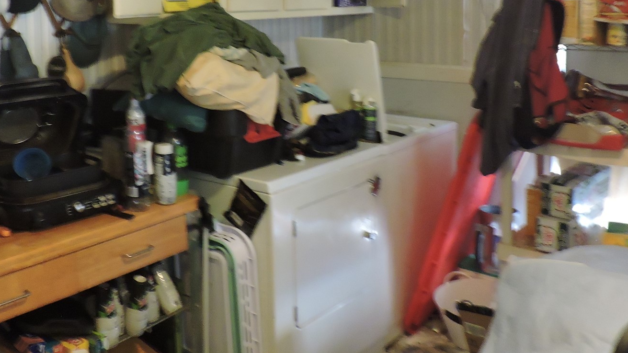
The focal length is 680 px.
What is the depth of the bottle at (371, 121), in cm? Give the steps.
Edge pixels: (368, 99), (373, 143)
Physical size ≈ 18.8 cm
Apparent size = sqrt((373 - 368)^2 + (143 - 99)^2) = 44 px
Distance from the camera = focal length * physical size / apparent size = 680 * 18.8 / 44 = 290.5 cm
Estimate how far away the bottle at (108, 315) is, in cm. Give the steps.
Edge pixels: (108, 283), (108, 349)
Physical size ≈ 20.3 cm
Apparent size = 349 - 283 = 66 px
Distance from the camera = focal length * physical size / apparent size = 680 * 20.3 / 66 = 209.2 cm
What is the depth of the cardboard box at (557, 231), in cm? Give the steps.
Edge pixels: (534, 237), (585, 237)
Physical size ≈ 21.2 cm
Apparent size = 585 - 534 = 51 px
Distance from the camera = focal length * physical size / apparent size = 680 * 21.2 / 51 = 282.7 cm
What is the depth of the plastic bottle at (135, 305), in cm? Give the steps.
Edge pixels: (137, 274), (137, 336)
Physical size ≈ 19.7 cm
Apparent size = 336 - 274 = 62 px
Distance from the camera = focal length * physical size / apparent size = 680 * 19.7 / 62 = 216.1 cm
